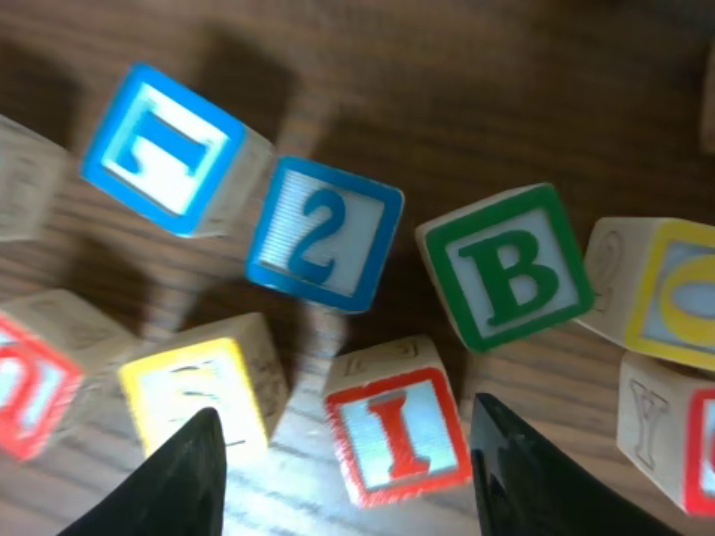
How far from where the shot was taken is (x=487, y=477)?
85 mm

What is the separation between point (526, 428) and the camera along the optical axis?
3.13 inches

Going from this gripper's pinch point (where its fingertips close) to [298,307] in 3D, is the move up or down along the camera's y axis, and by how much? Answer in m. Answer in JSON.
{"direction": "up", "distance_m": 0.023}

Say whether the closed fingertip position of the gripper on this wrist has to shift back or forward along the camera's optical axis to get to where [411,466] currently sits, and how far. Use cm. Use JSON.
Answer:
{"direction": "forward", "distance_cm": 1.9}

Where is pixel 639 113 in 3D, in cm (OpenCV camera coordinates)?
(7.6, -4.2, 13.3)

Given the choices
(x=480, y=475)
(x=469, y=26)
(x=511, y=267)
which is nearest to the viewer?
(x=480, y=475)

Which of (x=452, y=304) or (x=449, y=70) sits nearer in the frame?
(x=452, y=304)

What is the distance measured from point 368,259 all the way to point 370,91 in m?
0.054

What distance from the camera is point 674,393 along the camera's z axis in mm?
115

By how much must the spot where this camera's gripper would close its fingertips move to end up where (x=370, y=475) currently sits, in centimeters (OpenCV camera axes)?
(0.8, 1.5, 2.0)

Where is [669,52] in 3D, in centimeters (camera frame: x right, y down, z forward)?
(8.3, -5.7, 13.1)

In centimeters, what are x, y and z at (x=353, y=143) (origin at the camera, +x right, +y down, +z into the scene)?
(-0.1, -3.5, 13.7)

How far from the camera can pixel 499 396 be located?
14.3 centimetres

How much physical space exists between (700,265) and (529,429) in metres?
0.060

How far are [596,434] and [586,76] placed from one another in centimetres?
10.1

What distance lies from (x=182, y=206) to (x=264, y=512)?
10.0cm

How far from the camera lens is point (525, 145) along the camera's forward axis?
13.5 centimetres

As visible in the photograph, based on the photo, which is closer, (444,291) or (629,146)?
(444,291)

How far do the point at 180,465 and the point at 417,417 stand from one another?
0.060 m

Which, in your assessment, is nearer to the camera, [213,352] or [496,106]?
[213,352]

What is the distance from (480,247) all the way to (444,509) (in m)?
0.087

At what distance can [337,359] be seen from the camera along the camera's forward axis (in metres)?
0.140

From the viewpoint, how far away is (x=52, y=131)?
0.457 feet

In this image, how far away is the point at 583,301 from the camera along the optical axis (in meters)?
0.109

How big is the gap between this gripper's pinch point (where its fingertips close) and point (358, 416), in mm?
19

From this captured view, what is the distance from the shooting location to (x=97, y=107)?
138 millimetres

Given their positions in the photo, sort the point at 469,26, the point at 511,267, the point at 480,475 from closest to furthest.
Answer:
the point at 480,475
the point at 511,267
the point at 469,26
